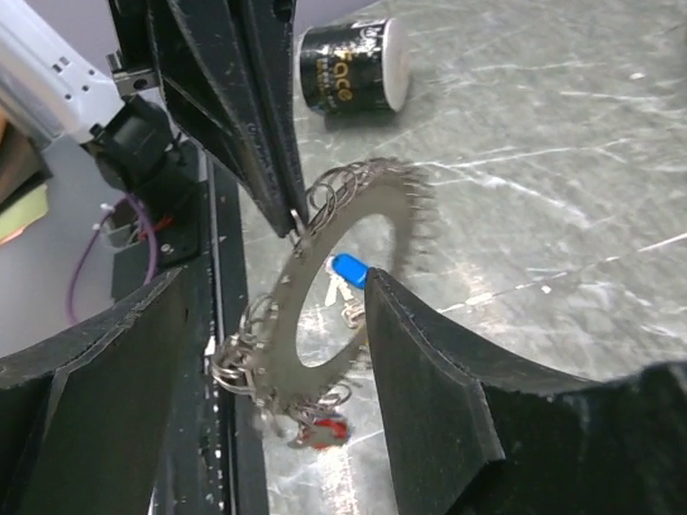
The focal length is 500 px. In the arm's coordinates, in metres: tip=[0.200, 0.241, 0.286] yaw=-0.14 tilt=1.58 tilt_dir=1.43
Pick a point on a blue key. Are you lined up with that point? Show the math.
Blue key: pixel (348, 266)
Going straight down, the gripper lands at: (421, 482)
Error right in the picture ~ -0.038 m
Error up in the picture ~ 0.185 m
Picture right, in the arm's axes = (cos(yaw), sin(yaw)) = (cos(-0.14), sin(-0.14)) = (0.990, -0.140)
Picture up, in the arm's axes = (-sin(yaw), cos(yaw)) = (0.140, 0.990)
Move = error right * picture right + error up * picture up = -0.038 * (0.990, -0.140) + 0.185 * (0.140, 0.990) = (-0.012, 0.188) m
New position = tip + move = (0.200, 0.241) + (-0.012, 0.188) = (0.188, 0.429) m
Length of the move = sqrt((-0.012)**2 + 0.188**2) = 0.188 m
Lined up (within 0.02 m)? 0.188 >= 0.02, so no
